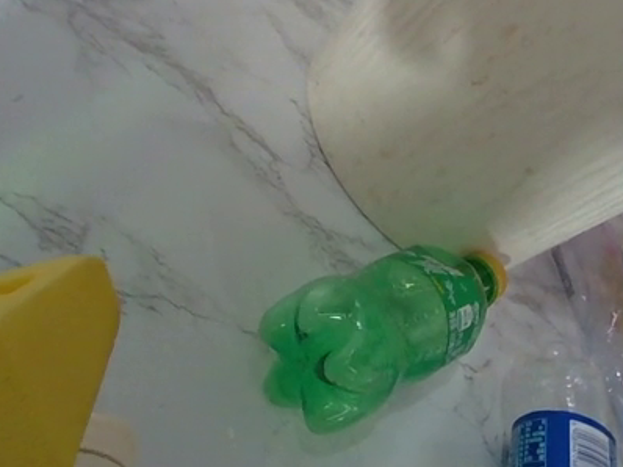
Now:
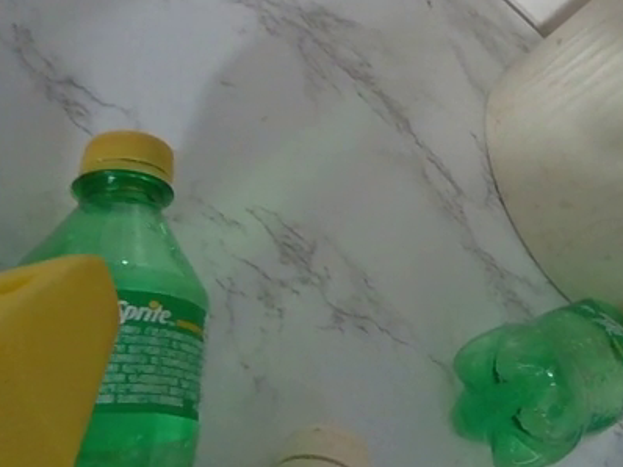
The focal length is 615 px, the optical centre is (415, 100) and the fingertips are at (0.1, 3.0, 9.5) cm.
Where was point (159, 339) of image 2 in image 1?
out of view
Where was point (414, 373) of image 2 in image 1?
[218, 348]
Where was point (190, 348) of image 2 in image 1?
out of view
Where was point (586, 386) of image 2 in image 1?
[401, 328]
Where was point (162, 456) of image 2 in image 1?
out of view
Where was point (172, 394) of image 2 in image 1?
out of view
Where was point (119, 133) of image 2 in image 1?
out of view
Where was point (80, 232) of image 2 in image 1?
out of view
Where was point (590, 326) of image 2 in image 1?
[409, 269]
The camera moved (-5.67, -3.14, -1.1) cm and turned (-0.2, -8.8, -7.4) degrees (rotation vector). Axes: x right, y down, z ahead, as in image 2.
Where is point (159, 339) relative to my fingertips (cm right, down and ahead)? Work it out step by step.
Match in image 1: out of view, so can't triangulate
Depth by eye ≈ 16.5 cm
Right of the camera ≈ -7.0 cm
Down from the camera ≈ 6.5 cm
From the fingertips = (right, down, depth) - fingertips = (-7.0, 6.5, 16.5) - (0.1, 3.0, 9.5) = (-7.1, 3.5, 7.0) cm
If I closed now, would that point be between the fingertips? no
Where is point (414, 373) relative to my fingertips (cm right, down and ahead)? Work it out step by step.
Match in image 1: (218, 348)
Lens distortion: small
Without the rotation = (218, 348) rotated by (0.2, 8.8, 7.4) degrees = (289, 315)
Shift in x = 289 - 414 = -125 px
Pixels from centre = 289 - 415 = -126 px
Depth = (focal length · move right - pixels from centre · move ahead) / shift = (615 · (-5.67) - (-126) · (-1.1)) / (-125) = (-3487.05 - 138.6) / (-125) = -3625.65 / (-125) = 29.0 cm
Right of the camera = (x - centre x) · depth / focal length = (414 - 415) · 29.0 / 615 = 0.0 cm
Down from the camera = (y - centre y) · depth / focal length = (373 - 100) · 29.0 / 615 = 12.9 cm
From the fingertips = (right, down, depth) - fingertips = (0.0, 12.9, 29.0) - (0.1, 3.0, 9.5) = (-0.1, 9.9, 19.5) cm
If I closed now, would that point be between the fingertips? no
